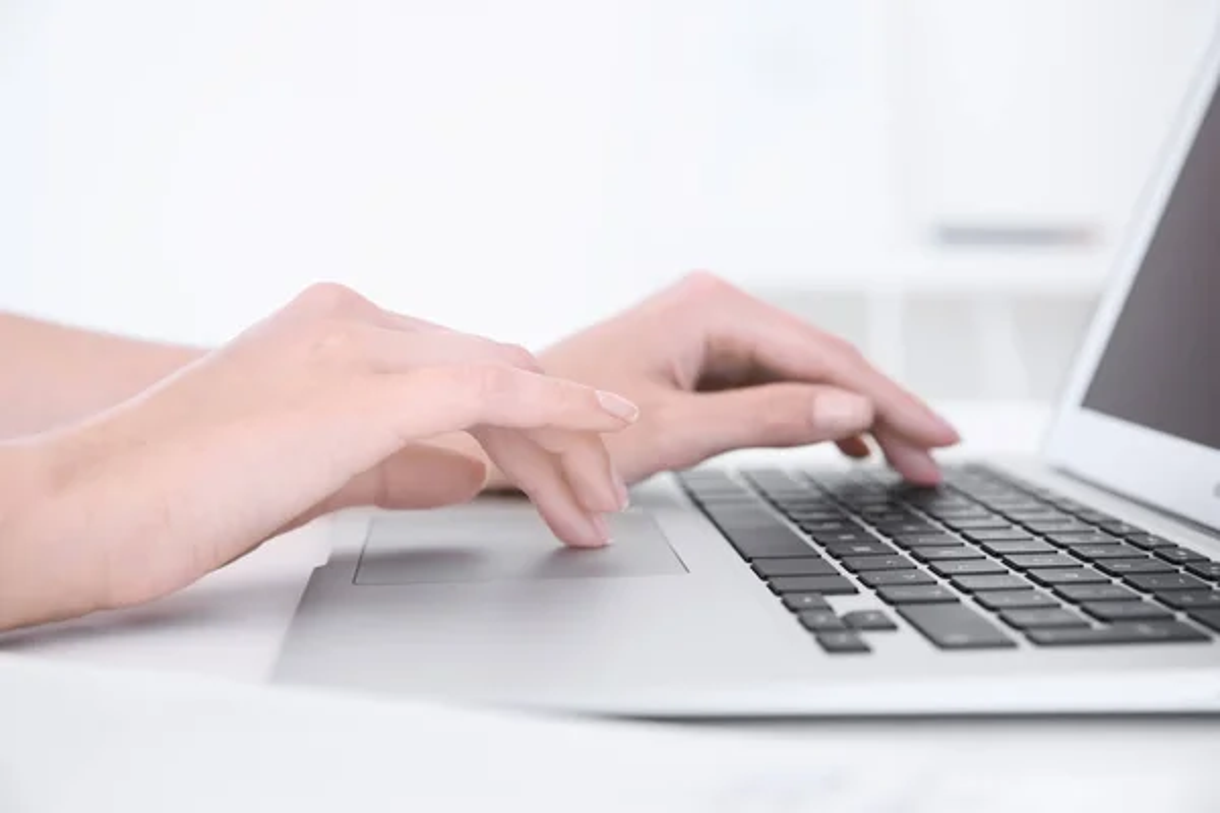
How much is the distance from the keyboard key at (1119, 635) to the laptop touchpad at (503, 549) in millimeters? approximately 151 mm
